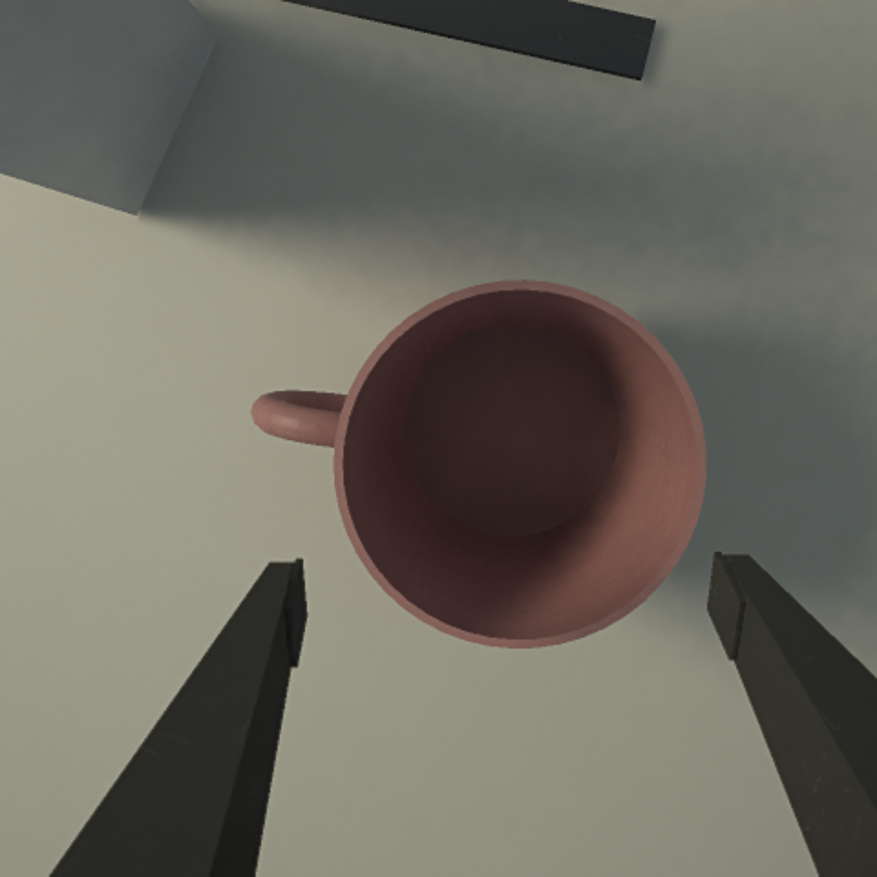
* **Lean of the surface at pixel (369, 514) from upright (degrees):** 4°
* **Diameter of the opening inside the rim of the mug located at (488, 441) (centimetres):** 9.0 centimetres
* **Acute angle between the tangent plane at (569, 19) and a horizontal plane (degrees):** 0°
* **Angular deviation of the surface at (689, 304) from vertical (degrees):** 90°
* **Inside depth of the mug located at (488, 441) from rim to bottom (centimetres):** 8.8 centimetres
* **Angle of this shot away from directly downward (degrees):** 7°
